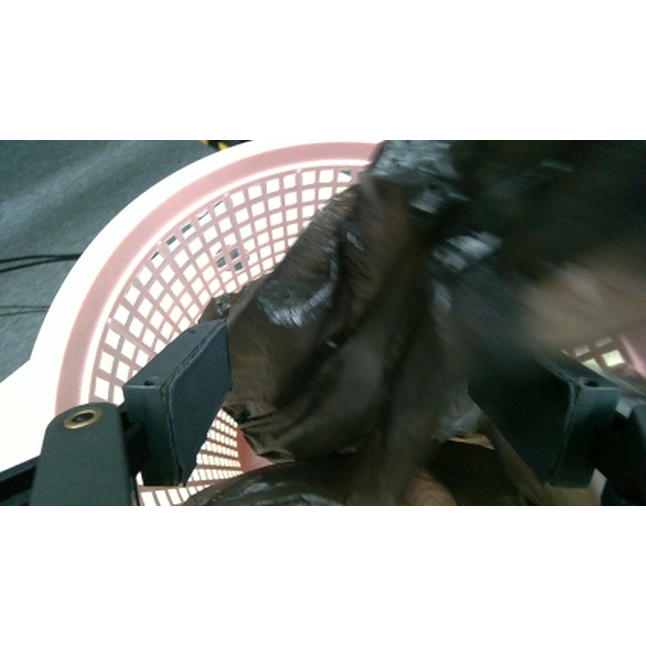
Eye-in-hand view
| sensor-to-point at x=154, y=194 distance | 166 millimetres. |
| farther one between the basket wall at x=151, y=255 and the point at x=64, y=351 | The basket wall at x=151, y=255. |
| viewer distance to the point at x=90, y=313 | 139 millimetres. |
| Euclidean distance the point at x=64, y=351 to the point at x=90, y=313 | 20 millimetres. |
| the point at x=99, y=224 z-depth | 1244 millimetres. |
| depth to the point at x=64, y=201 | 1279 millimetres. |
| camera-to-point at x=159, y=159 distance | 1432 millimetres. |
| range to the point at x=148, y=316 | 173 millimetres. |
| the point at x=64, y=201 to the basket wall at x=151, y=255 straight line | 1507 millimetres. |
